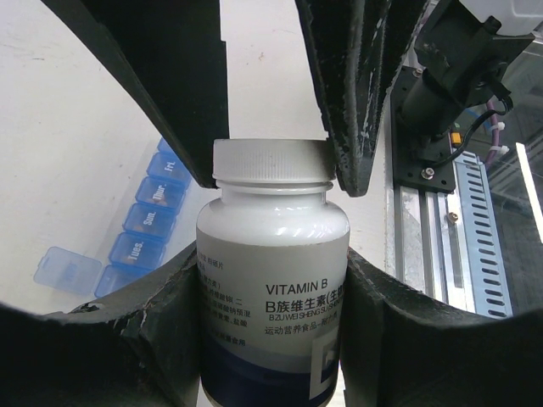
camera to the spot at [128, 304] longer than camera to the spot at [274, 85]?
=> No.
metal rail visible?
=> Yes.
